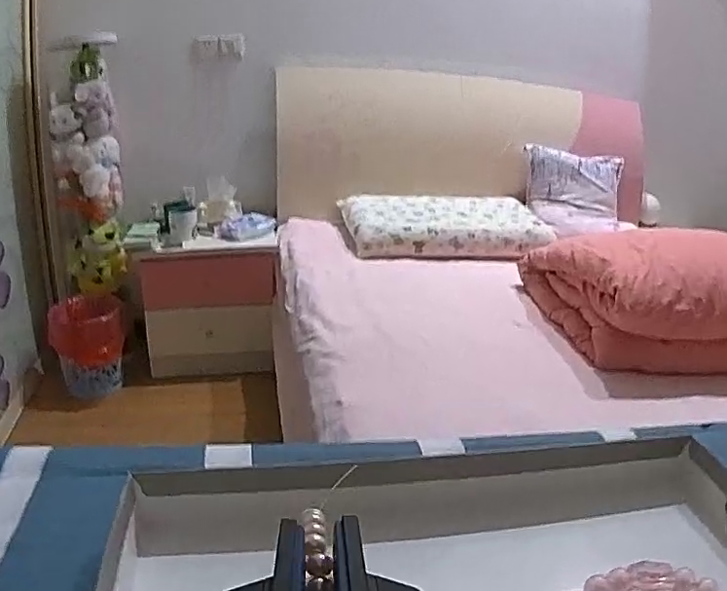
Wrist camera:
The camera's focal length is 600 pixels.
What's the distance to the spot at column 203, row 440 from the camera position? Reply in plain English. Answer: Depth: 1.62 m.
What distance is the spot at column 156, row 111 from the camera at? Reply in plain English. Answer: The spot at column 156, row 111 sits about 1.99 m away.
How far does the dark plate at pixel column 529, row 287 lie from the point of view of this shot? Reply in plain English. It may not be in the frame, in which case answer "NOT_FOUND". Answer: NOT_FOUND
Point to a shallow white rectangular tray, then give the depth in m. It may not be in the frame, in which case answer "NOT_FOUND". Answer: column 515, row 522, 0.29 m
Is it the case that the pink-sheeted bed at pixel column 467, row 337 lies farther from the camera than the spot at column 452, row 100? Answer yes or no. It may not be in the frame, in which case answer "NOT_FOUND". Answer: No
